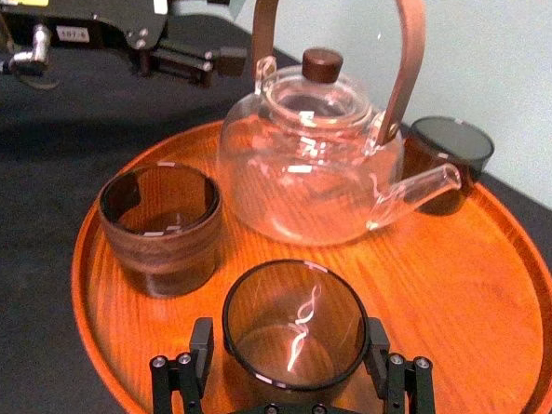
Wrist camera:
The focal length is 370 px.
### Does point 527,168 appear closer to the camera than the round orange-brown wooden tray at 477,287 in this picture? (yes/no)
No.

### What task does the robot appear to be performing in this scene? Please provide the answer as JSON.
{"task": "grasping or placing a cup on a tea tray"}

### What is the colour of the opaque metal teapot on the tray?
The teapot is not opaque metal; it is made of clear, transparent material.

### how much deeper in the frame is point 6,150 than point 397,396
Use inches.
7.8

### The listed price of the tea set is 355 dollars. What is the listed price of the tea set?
355 dollars

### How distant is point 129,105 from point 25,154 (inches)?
5.0

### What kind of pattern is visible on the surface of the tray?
A wood-grain pattern

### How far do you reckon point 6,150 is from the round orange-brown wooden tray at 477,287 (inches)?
16.4

